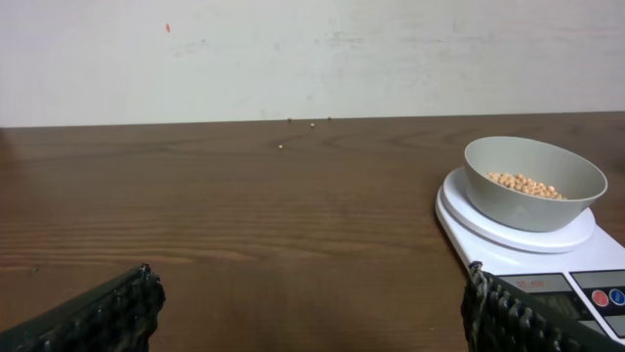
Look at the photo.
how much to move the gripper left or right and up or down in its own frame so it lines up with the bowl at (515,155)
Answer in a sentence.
Aligning the claw with the bowl at (515,155) in the gripper frame takes 22.2 cm to the right and 6.1 cm down.
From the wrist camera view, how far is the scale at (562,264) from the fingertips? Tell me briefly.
Something like 28.9 cm.
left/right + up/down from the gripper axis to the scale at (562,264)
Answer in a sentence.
The gripper should go 22.0 cm to the right and 12.0 cm down.
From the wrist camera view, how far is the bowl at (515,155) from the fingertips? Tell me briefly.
Something like 34.3 cm.
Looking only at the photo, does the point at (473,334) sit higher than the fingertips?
No.
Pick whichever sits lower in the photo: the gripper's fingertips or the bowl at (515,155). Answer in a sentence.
In the photo, the gripper's fingertips appear lower than the bowl at (515,155).
